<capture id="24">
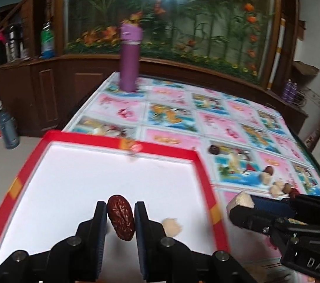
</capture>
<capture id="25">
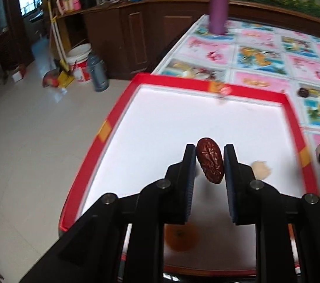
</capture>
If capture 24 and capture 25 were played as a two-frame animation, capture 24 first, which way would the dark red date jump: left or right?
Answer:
right
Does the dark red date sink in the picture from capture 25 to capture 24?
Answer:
yes
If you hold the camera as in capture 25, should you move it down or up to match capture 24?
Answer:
up
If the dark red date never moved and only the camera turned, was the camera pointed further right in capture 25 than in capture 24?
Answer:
no
